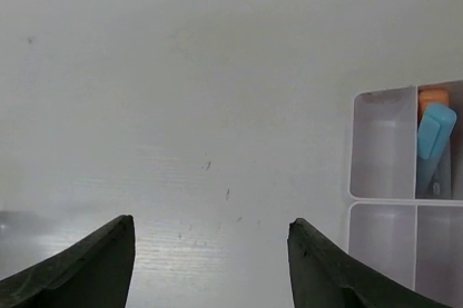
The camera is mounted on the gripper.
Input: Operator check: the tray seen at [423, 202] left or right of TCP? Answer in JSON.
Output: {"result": "right"}
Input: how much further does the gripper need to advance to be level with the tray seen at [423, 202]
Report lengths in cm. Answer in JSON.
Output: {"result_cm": 10.9}
